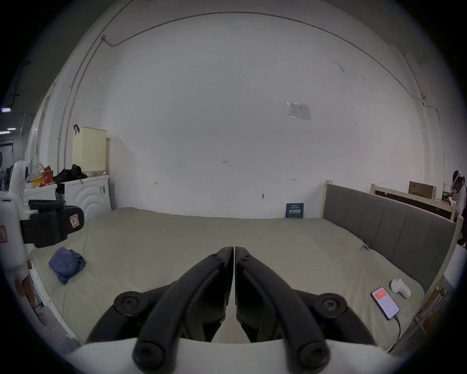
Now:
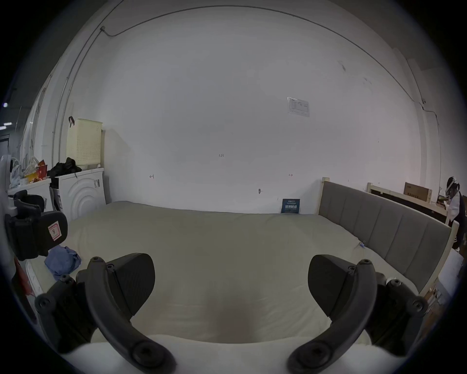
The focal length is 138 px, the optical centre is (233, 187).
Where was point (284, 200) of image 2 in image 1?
[287, 205]
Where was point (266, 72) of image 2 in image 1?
[266, 77]
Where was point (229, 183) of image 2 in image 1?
[232, 188]
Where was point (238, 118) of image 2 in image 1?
[240, 124]
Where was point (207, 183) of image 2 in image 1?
[210, 189]
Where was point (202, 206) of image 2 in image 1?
[206, 212]
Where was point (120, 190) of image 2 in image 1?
[126, 196]
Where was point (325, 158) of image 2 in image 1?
[327, 161]
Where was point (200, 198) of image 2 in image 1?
[203, 204]
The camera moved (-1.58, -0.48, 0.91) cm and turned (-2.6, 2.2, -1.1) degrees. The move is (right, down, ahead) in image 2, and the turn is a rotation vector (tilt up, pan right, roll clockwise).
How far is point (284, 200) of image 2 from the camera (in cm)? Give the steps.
Match in image 1: (287, 205)
Lens distortion: small
Without the rotation = (287, 205) rotated by (2.6, -2.2, 1.1) degrees = (280, 199)
Disparity in x = 280 − 284 = -4 px, too small to triangulate
Depth ≈ 118.4 cm
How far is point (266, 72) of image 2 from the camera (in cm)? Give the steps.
Match in image 1: (266, 77)
Lens distortion: too large to triangulate
Depth ≈ 95.7 cm
